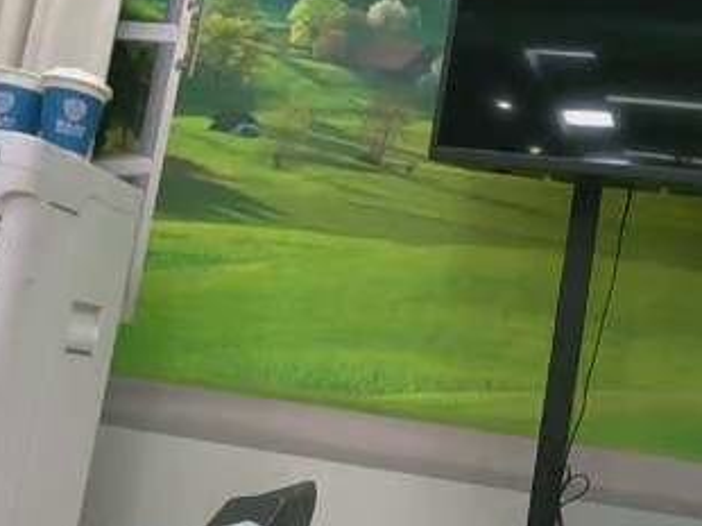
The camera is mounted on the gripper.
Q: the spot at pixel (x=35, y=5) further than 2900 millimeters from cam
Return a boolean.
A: False
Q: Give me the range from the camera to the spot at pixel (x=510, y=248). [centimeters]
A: 143.8 centimeters
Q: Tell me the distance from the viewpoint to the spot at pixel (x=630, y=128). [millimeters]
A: 1167 millimeters
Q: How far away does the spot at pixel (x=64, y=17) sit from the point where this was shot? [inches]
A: 62.5 inches
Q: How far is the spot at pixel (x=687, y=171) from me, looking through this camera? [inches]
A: 44.6 inches
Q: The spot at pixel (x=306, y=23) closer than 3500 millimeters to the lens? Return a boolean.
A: True
